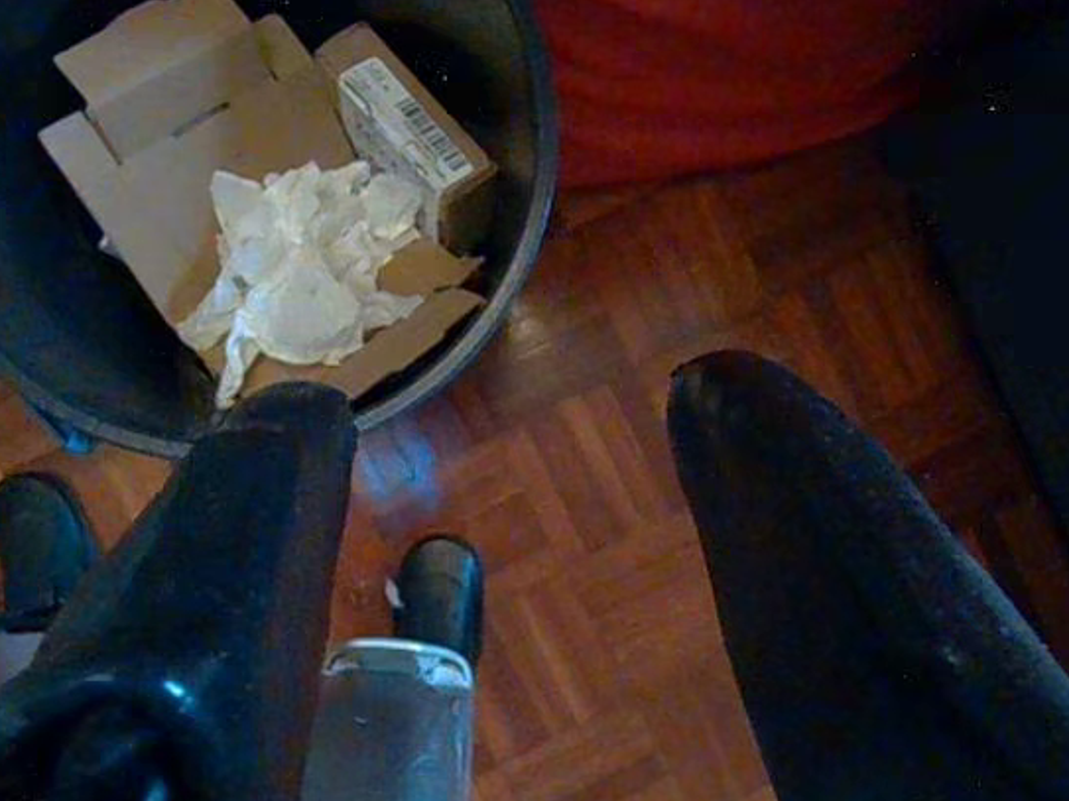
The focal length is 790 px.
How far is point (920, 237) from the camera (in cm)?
66.7
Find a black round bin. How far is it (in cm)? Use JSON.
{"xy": [0, 235], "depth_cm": 39.8}
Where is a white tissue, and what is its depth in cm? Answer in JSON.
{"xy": [306, 243], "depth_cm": 48.3}
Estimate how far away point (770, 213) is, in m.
0.66
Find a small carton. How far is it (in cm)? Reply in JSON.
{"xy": [398, 124], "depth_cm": 47.1}
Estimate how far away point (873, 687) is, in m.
0.06
